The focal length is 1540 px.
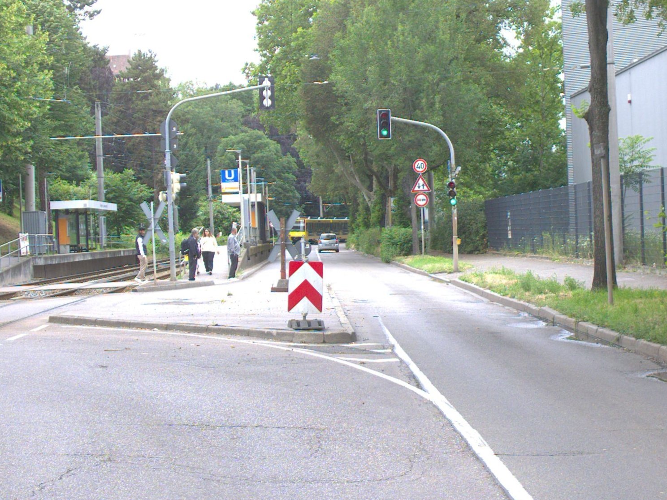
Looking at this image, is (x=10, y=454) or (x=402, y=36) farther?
(x=402, y=36)

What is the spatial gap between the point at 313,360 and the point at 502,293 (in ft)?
58.8

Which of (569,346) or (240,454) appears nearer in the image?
(240,454)

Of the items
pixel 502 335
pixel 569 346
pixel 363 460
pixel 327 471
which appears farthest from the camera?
pixel 502 335

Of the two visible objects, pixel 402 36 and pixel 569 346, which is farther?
pixel 402 36

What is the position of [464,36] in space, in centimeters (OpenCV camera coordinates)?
(588, -950, 6884)

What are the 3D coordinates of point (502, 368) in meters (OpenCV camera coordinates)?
(1.94, 1.36, 17.64)

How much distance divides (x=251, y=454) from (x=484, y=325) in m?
15.4

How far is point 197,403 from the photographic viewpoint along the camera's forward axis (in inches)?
540

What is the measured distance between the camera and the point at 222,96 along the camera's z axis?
45.7 m

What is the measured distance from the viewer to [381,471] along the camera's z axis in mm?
9853

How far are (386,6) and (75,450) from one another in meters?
57.7

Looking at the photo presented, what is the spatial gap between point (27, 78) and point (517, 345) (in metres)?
42.3

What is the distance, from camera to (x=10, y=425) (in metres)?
12.0

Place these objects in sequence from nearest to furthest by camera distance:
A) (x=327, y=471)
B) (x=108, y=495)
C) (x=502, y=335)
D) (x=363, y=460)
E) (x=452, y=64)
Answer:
(x=108, y=495)
(x=327, y=471)
(x=363, y=460)
(x=502, y=335)
(x=452, y=64)

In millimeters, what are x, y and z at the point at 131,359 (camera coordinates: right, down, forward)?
(-2422, 1310, 18360)

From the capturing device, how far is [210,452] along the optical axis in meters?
10.6

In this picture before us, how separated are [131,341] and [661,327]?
7.24 m

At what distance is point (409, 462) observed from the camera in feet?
33.7

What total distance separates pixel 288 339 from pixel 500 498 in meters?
13.0

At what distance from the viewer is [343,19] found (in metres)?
76.0

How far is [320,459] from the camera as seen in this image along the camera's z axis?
1026cm

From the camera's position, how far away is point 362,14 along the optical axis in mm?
77179
